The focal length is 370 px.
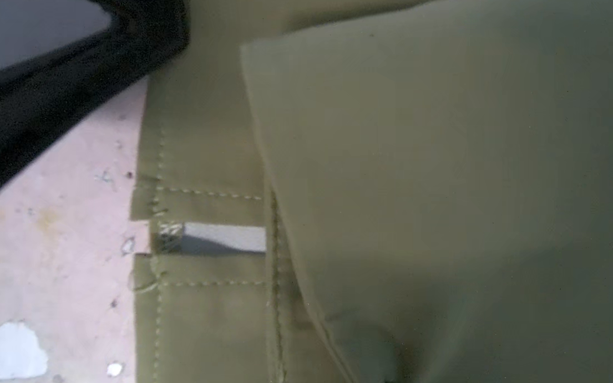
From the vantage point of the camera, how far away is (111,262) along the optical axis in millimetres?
127

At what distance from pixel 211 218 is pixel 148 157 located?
0.025 meters

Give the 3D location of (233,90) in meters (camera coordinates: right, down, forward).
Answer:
(-0.020, -0.027, 0.113)

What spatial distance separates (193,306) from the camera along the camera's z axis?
12.2cm

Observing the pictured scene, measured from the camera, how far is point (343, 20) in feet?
0.348

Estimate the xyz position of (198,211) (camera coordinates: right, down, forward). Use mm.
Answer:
(-31, 6, 120)

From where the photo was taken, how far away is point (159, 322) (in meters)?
0.123

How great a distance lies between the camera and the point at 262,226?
0.384ft

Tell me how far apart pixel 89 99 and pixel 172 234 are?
0.050m

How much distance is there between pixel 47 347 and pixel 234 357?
0.191 ft

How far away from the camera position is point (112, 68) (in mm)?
93

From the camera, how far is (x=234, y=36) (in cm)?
11.1

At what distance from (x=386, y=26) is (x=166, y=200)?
0.264ft

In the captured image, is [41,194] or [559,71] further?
[41,194]

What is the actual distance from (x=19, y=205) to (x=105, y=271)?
32 mm

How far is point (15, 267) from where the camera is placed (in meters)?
0.131

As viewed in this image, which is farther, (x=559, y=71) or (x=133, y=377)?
(x=133, y=377)

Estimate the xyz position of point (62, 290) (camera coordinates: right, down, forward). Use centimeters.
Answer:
(-7.3, 2.8, 12.9)

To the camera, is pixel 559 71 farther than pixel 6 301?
No

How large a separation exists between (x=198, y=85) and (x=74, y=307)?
2.94 inches

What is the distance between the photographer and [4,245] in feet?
0.433
